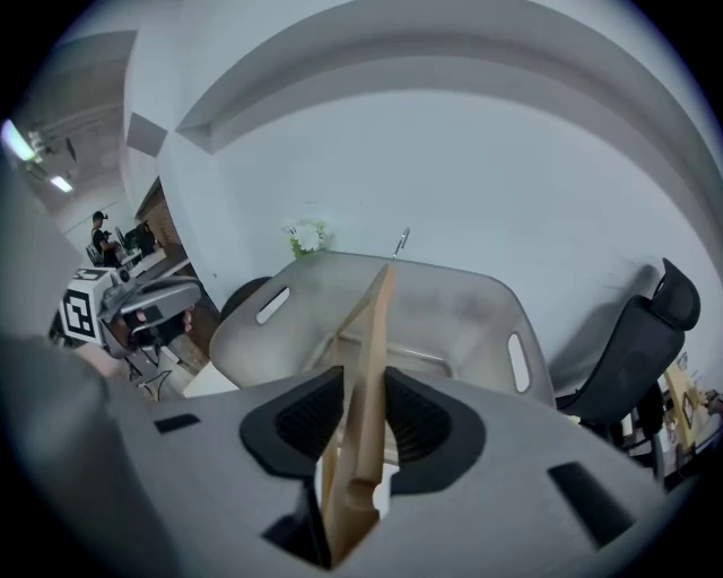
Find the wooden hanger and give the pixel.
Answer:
(372, 338)

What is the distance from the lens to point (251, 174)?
1.745 ft

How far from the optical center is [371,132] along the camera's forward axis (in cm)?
34.6

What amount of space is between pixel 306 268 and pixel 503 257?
0.505m

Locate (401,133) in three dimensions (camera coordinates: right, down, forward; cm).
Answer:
(9.5, -37.2, 32.6)

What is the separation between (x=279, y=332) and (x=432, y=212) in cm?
44.7

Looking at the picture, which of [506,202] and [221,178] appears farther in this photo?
[221,178]

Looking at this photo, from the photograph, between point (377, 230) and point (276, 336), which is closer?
point (276, 336)

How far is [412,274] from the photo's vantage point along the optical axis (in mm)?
275

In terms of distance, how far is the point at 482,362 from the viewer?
0.832 ft

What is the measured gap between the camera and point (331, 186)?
465mm

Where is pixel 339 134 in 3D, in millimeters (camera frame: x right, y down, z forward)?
(-63, -415, 372)

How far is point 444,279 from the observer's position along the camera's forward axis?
25.6 centimetres

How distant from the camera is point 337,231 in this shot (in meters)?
0.543

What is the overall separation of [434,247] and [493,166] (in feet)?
0.853

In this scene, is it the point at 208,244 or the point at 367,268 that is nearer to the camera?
the point at 367,268

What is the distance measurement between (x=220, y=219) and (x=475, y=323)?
1.167m

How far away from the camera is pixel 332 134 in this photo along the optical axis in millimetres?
377
